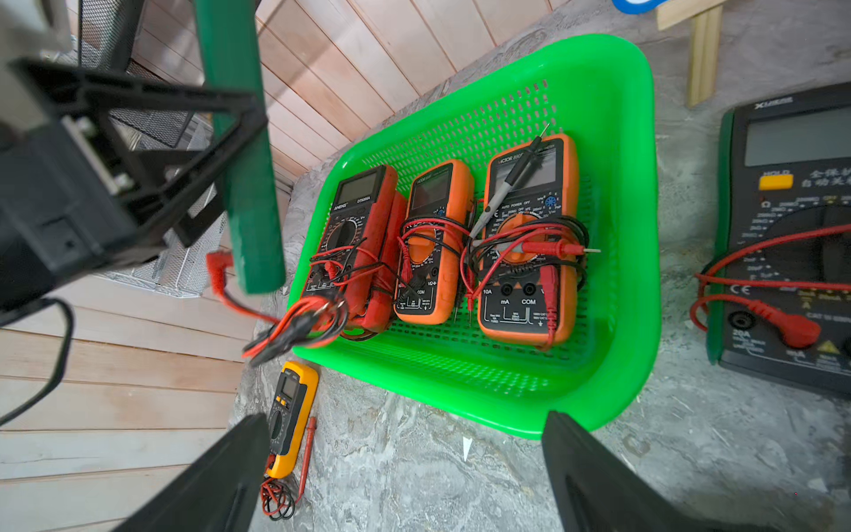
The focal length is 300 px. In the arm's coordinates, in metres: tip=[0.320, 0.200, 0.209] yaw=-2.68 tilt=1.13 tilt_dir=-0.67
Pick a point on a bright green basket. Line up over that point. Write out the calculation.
Bright green basket: at (583, 84)
Going straight down, the gripper lands at: (534, 434)
Offset right in the picture ≈ 0.076 m
Offset up in the picture ≈ 0.228 m
Picture right, in the arm's axes = (cos(yaw), sin(yaw)) = (cos(-2.68), sin(-2.68)) = (-0.895, -0.445)
Picture up, in the arm's axes = (-sin(yaw), cos(yaw)) = (0.445, -0.895)
Move = offset right · picture right + offset up · picture up = 0.076 · (-0.895, -0.445) + 0.228 · (0.445, -0.895) = (0.033, -0.238) m
New position = tip + move = (0.320, 0.200) + (0.033, -0.238) = (0.353, -0.038) m
Length of the move = √(0.033² + (-0.238)²) = 0.240 m
Lined up before moving (within 0.02 m)? 0.240 ≥ 0.02, so no
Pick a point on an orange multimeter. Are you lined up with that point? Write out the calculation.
Orange multimeter: at (441, 189)
Going straight down, the gripper lands at: (534, 434)
Offset right in the picture ≈ -0.077 m
Offset up in the picture ≈ 0.229 m
Picture right, in the arm's axes = (cos(yaw), sin(yaw)) = (cos(-2.68), sin(-2.68)) = (-0.895, -0.445)
Picture up, in the arm's axes = (-sin(yaw), cos(yaw)) = (0.445, -0.895)
Move = offset right · picture right + offset up · picture up = -0.077 · (-0.895, -0.445) + 0.229 · (0.445, -0.895) = (0.171, -0.171) m
New position = tip + move = (0.320, 0.200) + (0.171, -0.171) = (0.491, 0.029) m
Length of the move = √(0.171² + (-0.171)²) = 0.242 m
Lined up (within 0.02 m)? 0.242 ≥ 0.02, so no
